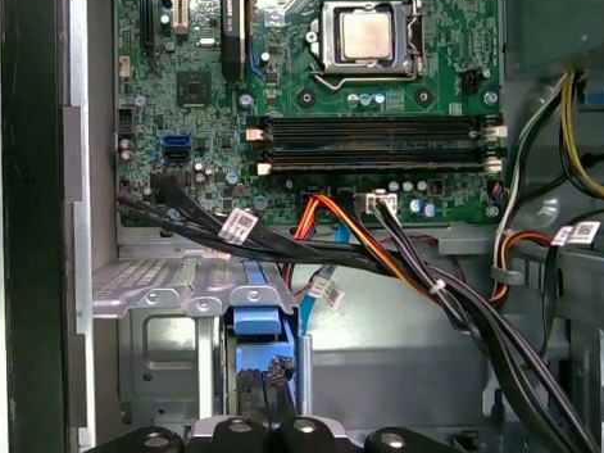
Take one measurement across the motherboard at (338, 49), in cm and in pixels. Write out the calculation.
Real size: about 24.5 cm
Edge pixels: (117, 52), (499, 48)
Size in pixels = sqrt((499 - 117)^2 + (52 - 48)^2) = 382 px
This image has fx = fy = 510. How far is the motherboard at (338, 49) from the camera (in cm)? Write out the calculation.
Depth = focal length * real size / size in pixels = 510 * 24.5 / 382 = 32.7 cm
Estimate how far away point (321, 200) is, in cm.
29.2
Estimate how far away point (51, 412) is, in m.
0.164
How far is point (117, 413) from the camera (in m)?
0.310
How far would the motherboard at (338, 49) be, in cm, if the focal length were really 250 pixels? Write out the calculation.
Depth = focal length * real size / size in pixels = 250 * 24.5 / 382 = 16.0 cm
